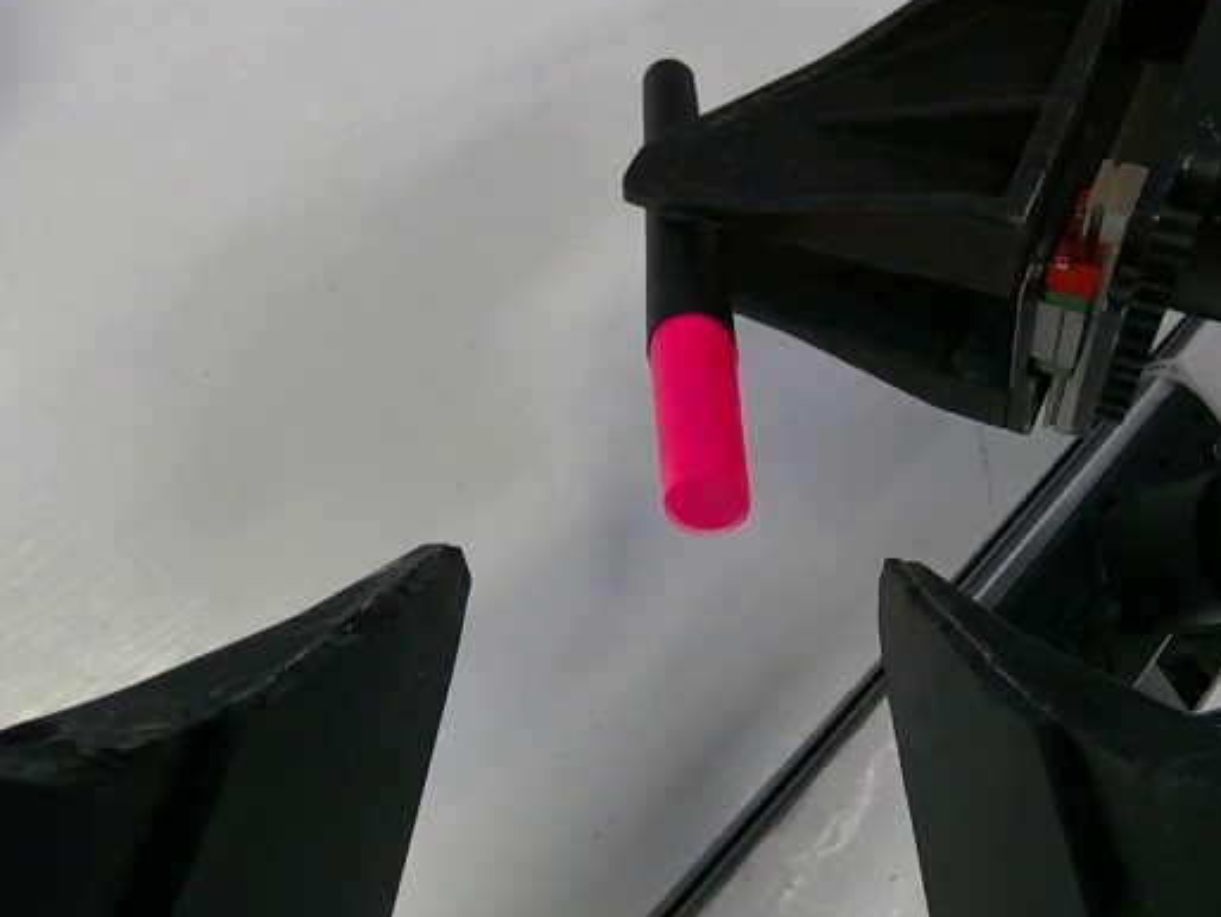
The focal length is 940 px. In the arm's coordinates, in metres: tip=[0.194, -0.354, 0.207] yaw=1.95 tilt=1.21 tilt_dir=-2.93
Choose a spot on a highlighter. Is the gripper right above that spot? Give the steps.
Highlighter: pixel (699, 428)
Where the gripper would land: (461, 670)
Gap right in the picture ≈ 0.006 m
Gap up in the picture ≈ 0.027 m
Picture right, in the arm's axes = (cos(yaw), sin(yaw)) = (cos(1.95), sin(1.95)) = (-0.370, 0.929)
Picture up, in the arm's axes = (-sin(yaw), cos(yaw)) = (-0.929, -0.370)
Move = gap right × picture right + gap up × picture up = 0.006 × (-0.370, 0.929) + 0.027 × (-0.929, -0.370) = (-0.027, -0.004) m
Goal = tip + move = (0.194, -0.354) + (-0.027, -0.004) = (0.167, -0.358) m
Distance to move = √((-0.027)² + (-0.004)²) = 0.027 m
Lined up (within 0.02 m)? 0.027 ≥ 0.02, so no
